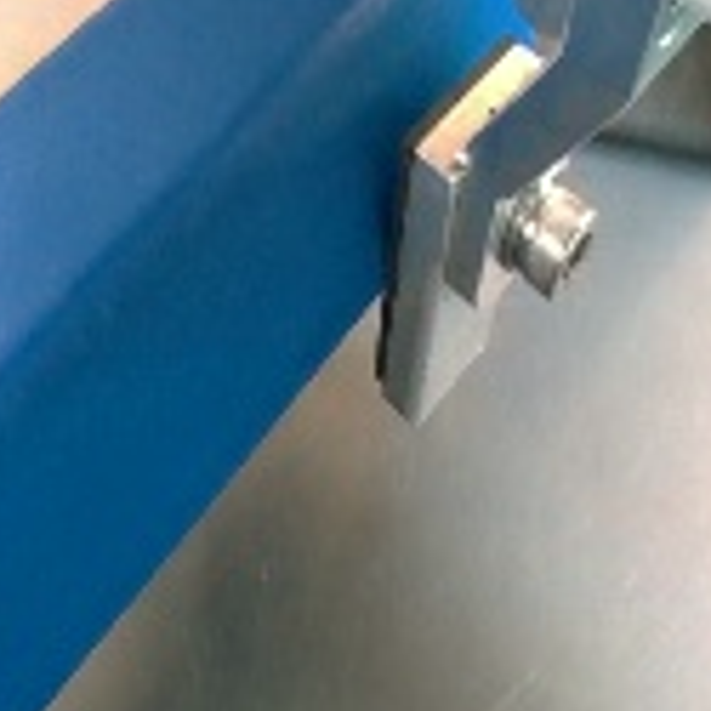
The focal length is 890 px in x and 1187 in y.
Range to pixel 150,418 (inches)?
4.0 inches
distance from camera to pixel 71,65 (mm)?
106 millimetres
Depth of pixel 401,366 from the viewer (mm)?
133 millimetres
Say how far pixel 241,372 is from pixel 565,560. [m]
0.084 metres
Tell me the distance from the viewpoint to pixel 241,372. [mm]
113 millimetres
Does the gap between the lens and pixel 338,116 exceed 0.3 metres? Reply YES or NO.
NO
